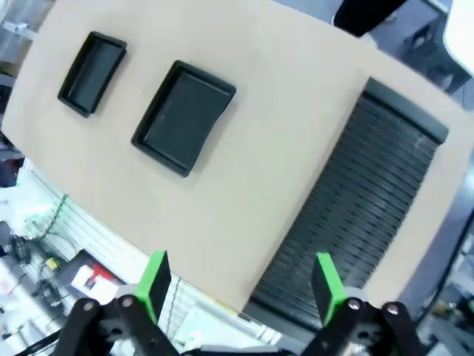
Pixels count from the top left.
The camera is 47.5 cm above the table.
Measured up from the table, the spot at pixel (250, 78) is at 0.0 cm.
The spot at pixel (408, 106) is 4.9 cm above the table.
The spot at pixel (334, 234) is 2.0 cm above the table.
